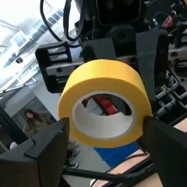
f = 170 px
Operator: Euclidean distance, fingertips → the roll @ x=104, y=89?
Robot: Around 0.025 m.
